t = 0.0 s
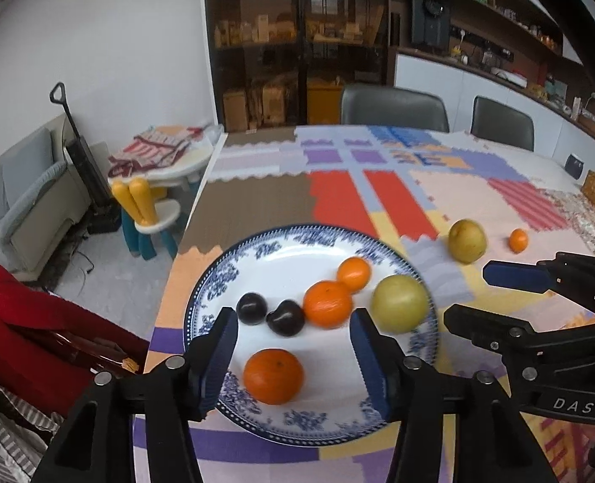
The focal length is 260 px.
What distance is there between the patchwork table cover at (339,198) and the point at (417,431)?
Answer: 325 mm.
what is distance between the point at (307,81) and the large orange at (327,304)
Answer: 1253 mm.
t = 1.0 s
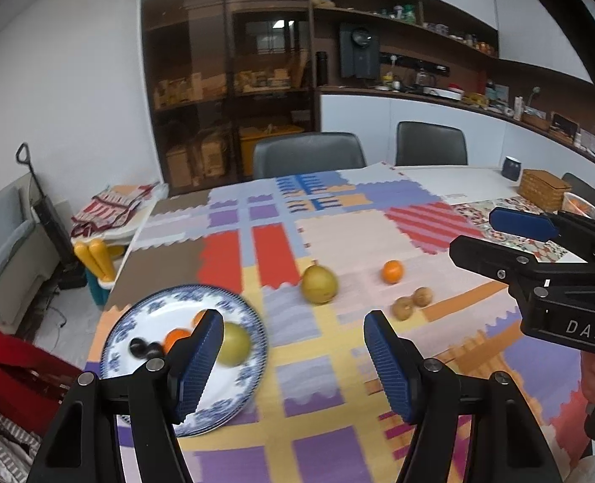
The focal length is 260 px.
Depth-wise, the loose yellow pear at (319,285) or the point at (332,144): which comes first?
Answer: The loose yellow pear at (319,285).
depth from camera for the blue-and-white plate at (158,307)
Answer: 314 mm.
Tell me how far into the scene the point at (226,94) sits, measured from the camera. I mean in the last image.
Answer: 1097 mm.
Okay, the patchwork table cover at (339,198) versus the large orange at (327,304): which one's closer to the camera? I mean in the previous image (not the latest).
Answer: The large orange.
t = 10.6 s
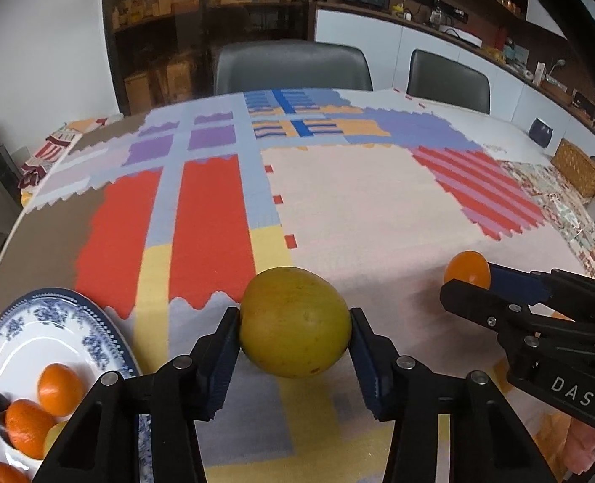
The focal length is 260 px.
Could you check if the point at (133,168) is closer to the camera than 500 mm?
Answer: Yes.
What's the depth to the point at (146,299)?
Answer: 148 mm.
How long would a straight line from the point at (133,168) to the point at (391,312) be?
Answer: 303 mm.
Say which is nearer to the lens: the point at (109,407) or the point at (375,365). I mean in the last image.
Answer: The point at (109,407).
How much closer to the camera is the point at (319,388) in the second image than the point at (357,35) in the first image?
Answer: 708 mm.
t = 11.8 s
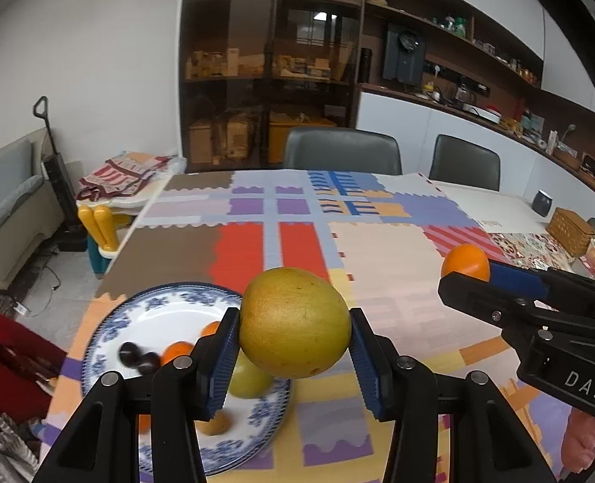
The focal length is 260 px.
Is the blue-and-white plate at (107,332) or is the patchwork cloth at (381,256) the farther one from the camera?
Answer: The patchwork cloth.
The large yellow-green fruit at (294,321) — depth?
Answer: 83 mm.
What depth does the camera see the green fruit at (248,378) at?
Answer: 177 mm.
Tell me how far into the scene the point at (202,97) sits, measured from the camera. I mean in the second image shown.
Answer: 1095 mm.
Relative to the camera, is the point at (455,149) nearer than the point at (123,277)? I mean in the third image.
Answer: No.
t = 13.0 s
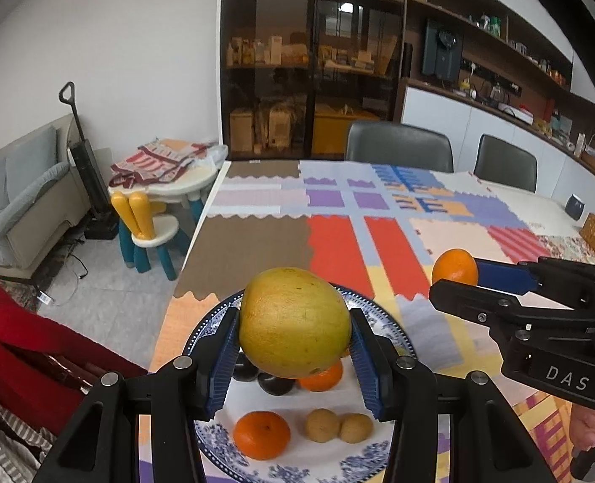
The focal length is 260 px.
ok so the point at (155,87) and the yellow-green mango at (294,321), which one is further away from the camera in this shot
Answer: The point at (155,87).
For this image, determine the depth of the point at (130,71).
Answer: 1056 mm.
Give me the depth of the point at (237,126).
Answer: 1173 mm.
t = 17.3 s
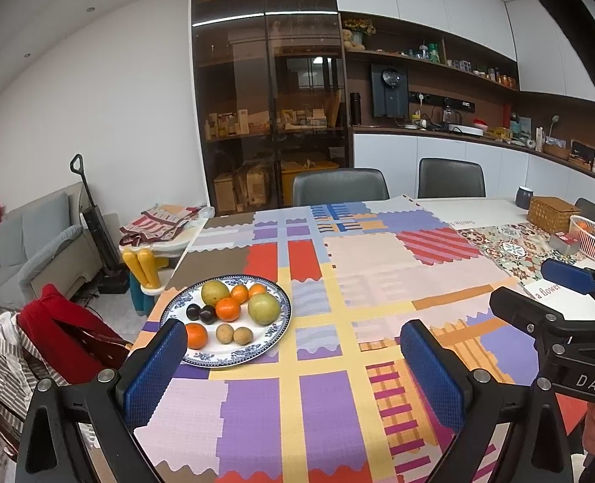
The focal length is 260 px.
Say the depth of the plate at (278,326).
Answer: 359 mm.
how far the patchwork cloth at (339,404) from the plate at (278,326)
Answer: 147 mm.
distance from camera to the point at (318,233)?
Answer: 669 mm.
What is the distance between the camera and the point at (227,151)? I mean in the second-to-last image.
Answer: 1113 mm.
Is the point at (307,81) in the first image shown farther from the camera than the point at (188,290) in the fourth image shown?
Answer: Yes.
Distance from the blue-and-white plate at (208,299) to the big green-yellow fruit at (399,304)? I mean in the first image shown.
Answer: 159 mm.
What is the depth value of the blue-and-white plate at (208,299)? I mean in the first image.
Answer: 217 mm.
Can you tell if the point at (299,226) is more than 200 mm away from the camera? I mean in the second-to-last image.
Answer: Yes.
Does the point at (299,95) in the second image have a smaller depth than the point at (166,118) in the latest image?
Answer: Yes.
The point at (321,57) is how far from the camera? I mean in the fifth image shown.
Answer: 963 mm.
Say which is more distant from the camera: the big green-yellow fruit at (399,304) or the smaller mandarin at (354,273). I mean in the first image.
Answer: The smaller mandarin.
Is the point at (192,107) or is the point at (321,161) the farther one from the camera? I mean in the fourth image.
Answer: The point at (192,107).
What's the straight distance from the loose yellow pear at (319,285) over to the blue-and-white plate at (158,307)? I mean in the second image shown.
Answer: 222 mm.
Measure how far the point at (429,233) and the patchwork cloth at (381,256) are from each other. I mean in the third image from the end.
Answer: 149 mm.
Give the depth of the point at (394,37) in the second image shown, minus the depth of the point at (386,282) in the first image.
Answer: 1083 mm.
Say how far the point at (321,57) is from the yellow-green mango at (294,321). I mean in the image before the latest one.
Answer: 1242 mm.
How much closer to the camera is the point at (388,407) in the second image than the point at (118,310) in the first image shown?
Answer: 810 mm.
